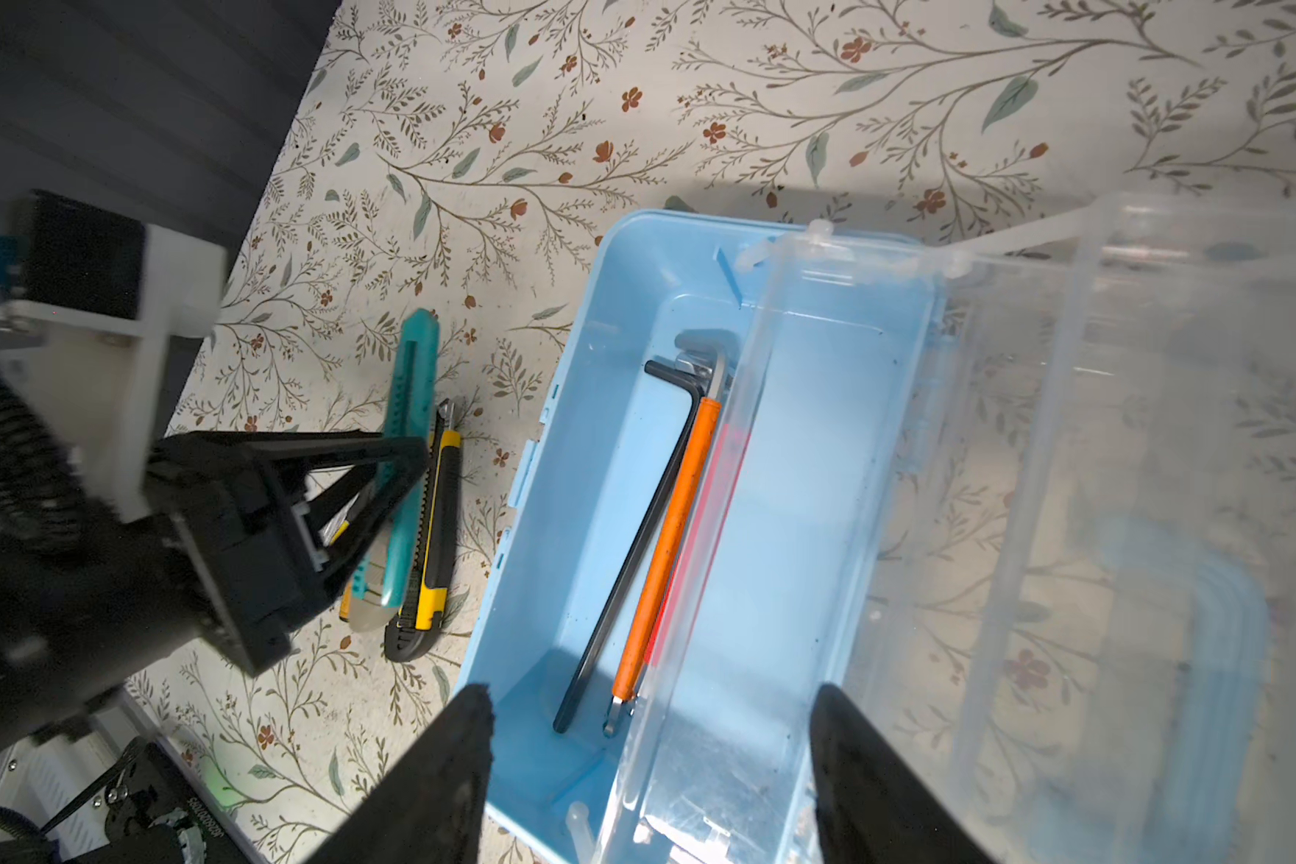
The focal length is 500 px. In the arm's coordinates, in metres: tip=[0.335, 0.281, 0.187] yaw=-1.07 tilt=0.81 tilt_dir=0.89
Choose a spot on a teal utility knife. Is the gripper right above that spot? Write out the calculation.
Teal utility knife: at (413, 369)
Going straight down, the gripper lands at: (773, 625)
Error right in the picture ~ -0.156 m
Error up in the picture ~ 0.119 m
Picture right, in the arm's axes = (cos(yaw), sin(yaw)) = (cos(-1.07), sin(-1.07)) = (0.480, -0.877)
Picture up, in the arm's axes = (-sin(yaw), cos(yaw)) = (0.877, 0.480)
Move = error right * picture right + error up * picture up = -0.156 * (0.480, -0.877) + 0.119 * (0.877, 0.480) = (0.029, 0.194) m
Target = tip + move = (0.335, 0.281) + (0.029, 0.194) = (0.364, 0.475) m
Length of the move = sqrt(0.029**2 + 0.194**2) = 0.196 m
Lined up (within 0.02 m)? 0.196 >= 0.02, so no
